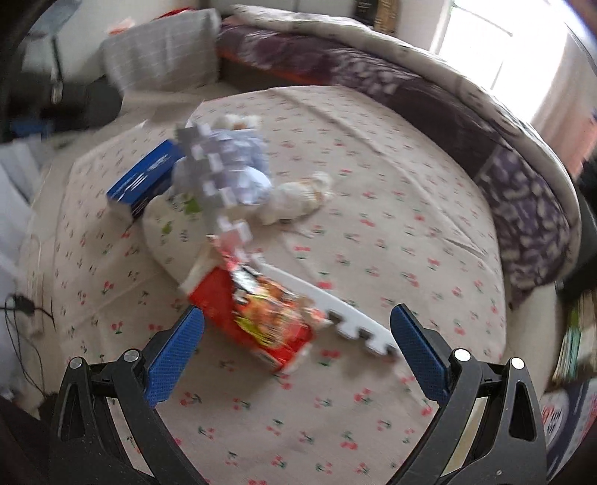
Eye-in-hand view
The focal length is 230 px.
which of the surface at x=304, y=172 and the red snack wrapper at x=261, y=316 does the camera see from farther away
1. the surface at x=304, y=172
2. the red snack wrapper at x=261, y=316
1. the surface at x=304, y=172
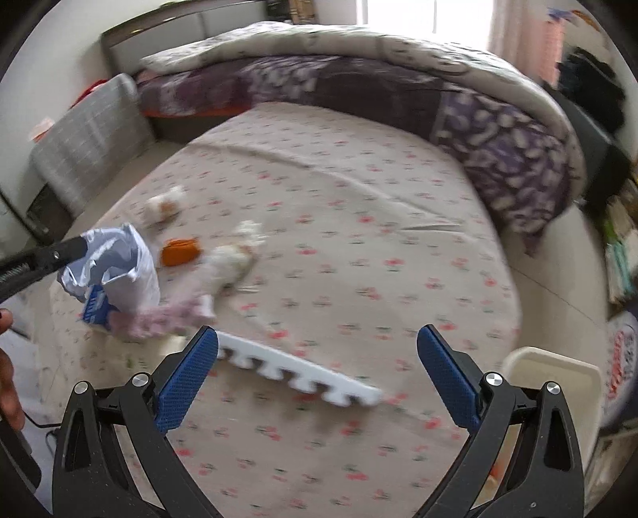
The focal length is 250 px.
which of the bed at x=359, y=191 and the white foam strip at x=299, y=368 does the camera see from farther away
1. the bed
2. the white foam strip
1. the bed
